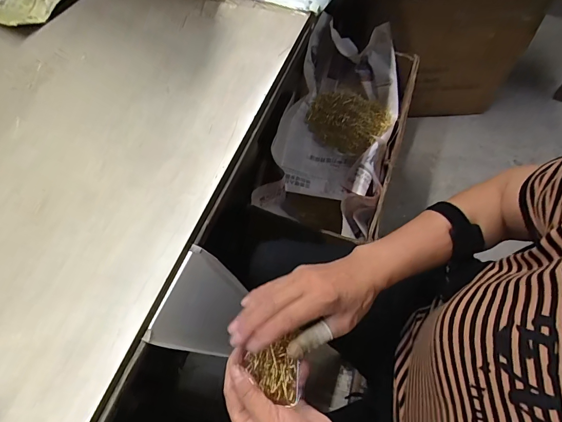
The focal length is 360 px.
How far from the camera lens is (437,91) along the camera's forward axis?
1.394 metres

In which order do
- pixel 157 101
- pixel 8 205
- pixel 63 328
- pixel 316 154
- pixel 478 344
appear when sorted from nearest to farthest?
1. pixel 478 344
2. pixel 63 328
3. pixel 8 205
4. pixel 157 101
5. pixel 316 154

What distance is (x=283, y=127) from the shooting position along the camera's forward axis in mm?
932

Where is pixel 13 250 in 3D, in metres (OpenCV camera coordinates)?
(-0.314, 0.046, 0.421)

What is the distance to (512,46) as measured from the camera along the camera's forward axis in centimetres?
126.1

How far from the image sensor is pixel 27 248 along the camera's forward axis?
0.420 meters

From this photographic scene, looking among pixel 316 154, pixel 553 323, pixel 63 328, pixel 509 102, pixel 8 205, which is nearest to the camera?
pixel 553 323

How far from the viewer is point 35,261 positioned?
413mm

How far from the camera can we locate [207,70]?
22.01 inches

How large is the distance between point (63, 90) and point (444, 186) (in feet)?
4.021

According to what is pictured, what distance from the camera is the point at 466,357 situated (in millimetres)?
281

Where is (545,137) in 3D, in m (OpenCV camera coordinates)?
(1.066, -0.294, 1.487)

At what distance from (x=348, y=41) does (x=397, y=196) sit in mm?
556

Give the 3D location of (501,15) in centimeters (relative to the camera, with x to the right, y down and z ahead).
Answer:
(67.4, -59.9, 113.0)

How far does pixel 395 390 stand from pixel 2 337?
1.434 ft

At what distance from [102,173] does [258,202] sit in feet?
1.259

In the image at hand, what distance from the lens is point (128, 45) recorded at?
1.938 ft

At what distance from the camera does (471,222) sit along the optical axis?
415mm

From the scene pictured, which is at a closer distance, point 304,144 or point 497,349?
point 497,349

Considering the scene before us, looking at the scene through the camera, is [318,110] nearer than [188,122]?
No

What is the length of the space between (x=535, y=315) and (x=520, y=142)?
1498mm

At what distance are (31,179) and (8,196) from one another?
33 mm

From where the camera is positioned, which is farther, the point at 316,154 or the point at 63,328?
the point at 316,154
